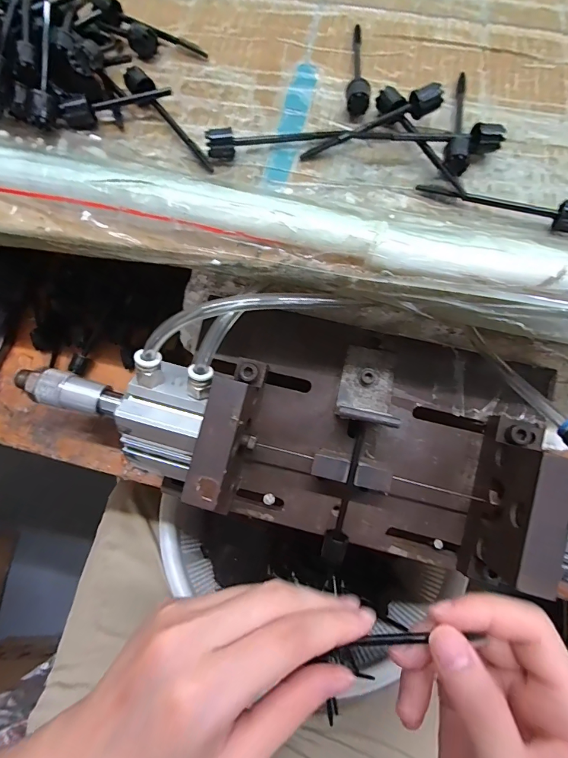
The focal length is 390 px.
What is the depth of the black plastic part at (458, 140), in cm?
23.6
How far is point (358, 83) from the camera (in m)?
0.25
